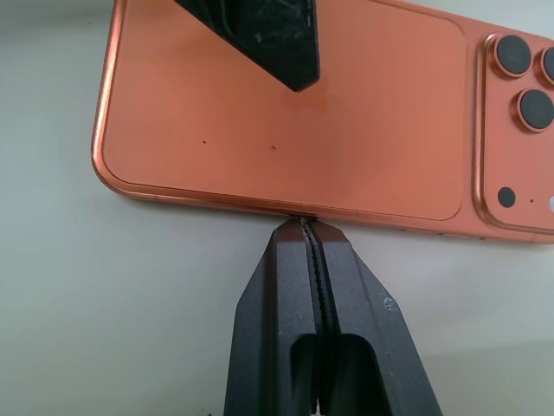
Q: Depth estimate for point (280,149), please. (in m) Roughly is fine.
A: About 0.09 metres.
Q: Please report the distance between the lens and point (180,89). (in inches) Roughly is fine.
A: 4 inches or so.
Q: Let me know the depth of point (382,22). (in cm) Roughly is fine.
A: The camera is 11 centimetres from point (382,22).
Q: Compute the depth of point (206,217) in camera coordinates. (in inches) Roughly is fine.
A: Maybe 4 inches.
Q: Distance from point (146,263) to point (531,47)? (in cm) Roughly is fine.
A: Around 14 centimetres, point to point.
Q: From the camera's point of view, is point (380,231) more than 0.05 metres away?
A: Yes
